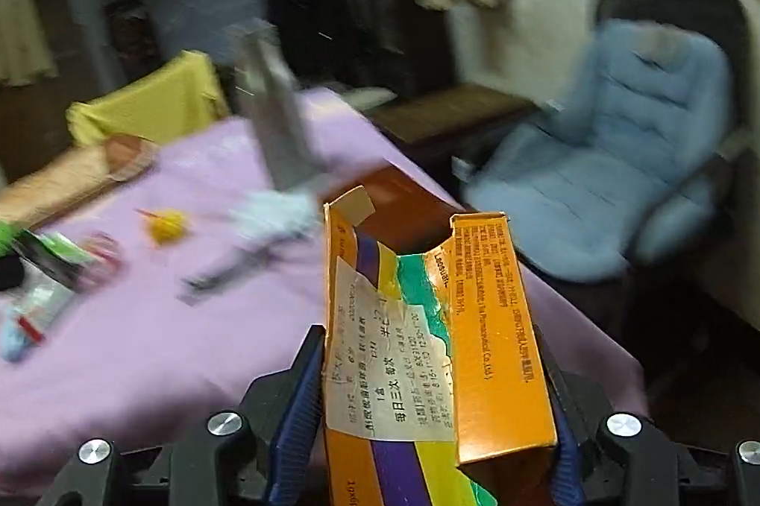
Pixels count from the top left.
The physical width of the orange box seen at x=505, y=428 comes out to 2 cm.
Relative to the camera, the orange box seen at x=505, y=428 sits at a depth of 8 cm.
